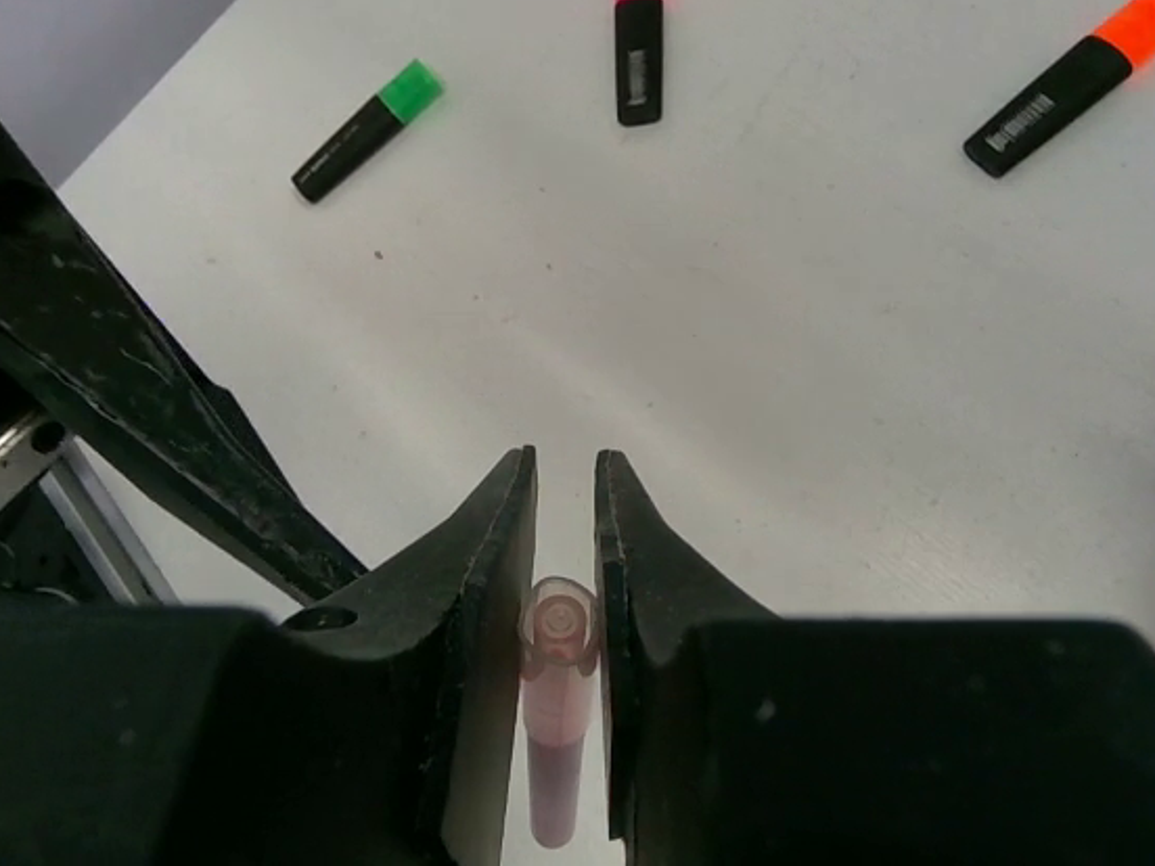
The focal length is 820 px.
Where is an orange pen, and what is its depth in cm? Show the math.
Pixel: (1099, 63)
Edges: (1058, 61), (1091, 104)
Apparent size = √((1091 - 1058)² + (104 - 61)²) = 54 px
Physical size ≈ 2.5 cm
Distance from the camera = focal length × physical size / apparent size = 820 × 2.5 / 54 = 38.0 cm
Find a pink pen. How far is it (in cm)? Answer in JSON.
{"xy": [561, 634], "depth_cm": 11.9}
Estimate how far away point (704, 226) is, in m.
0.412
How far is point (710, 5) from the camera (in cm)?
45.1
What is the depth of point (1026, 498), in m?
0.333
